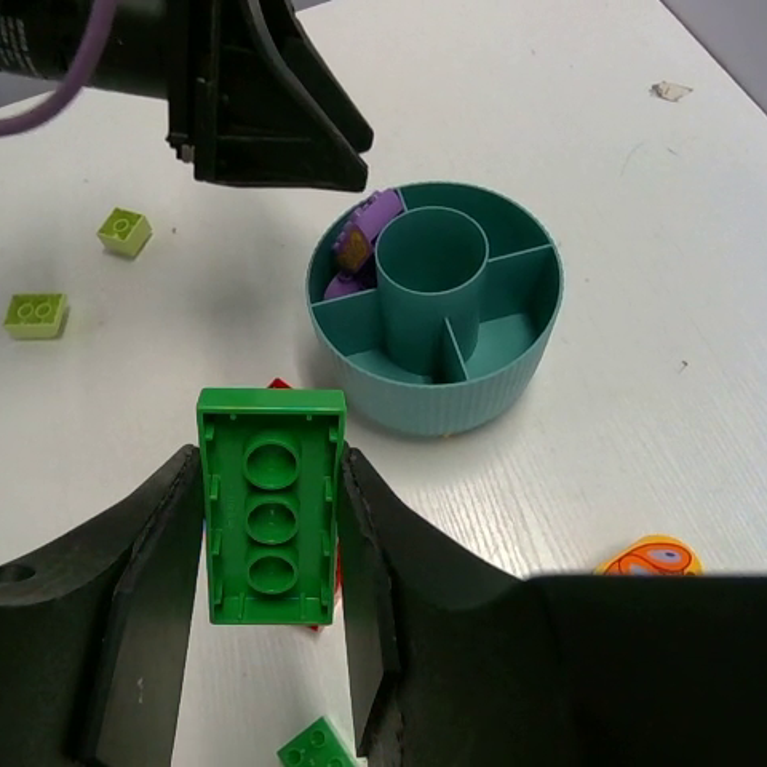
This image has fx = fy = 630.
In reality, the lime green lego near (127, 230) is 4 cm wide.
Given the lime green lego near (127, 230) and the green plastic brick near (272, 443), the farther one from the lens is the lime green lego.
